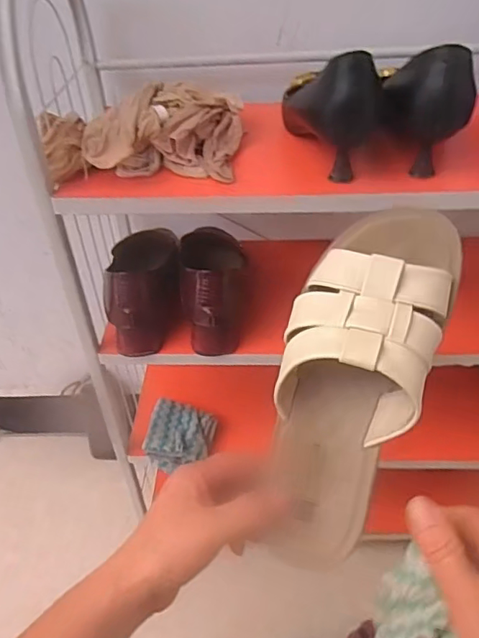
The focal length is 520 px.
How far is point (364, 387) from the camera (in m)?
0.30
